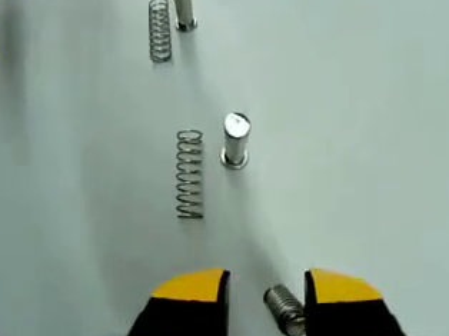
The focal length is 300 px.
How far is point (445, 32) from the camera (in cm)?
25.5
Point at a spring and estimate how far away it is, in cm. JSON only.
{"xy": [188, 173], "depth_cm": 17.8}
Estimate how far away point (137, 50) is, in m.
0.201
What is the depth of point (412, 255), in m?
0.180
